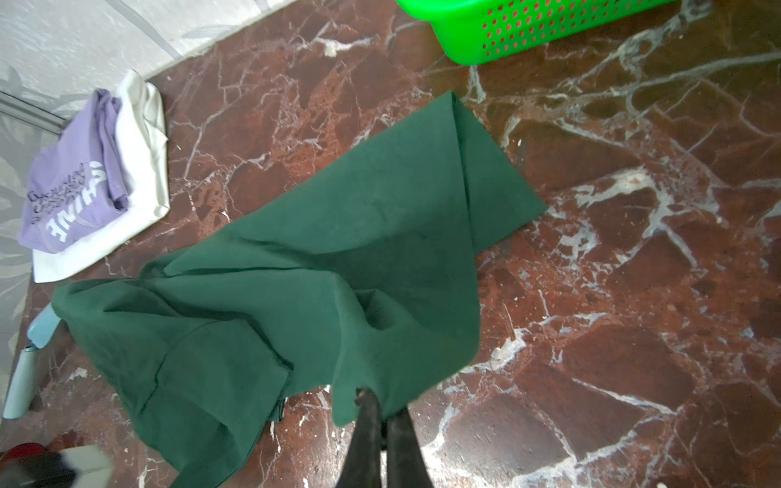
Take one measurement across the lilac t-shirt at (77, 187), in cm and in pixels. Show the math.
True span ≈ 22.7 cm
Opposite edges: (68, 245), (93, 92)
Span in the image = sqrt((93 - 68)^2 + (245 - 92)^2) = 155 px
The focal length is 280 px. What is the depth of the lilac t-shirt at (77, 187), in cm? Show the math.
Distance from the camera = focal length * true span / span in the image = 280 * 22.7 / 155 = 41.0 cm
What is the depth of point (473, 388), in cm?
22.6
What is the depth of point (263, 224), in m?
0.310
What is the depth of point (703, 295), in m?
0.186
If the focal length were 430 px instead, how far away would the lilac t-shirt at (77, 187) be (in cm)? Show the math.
Distance from the camera = focal length * true span / span in the image = 430 * 22.7 / 155 = 63.0 cm
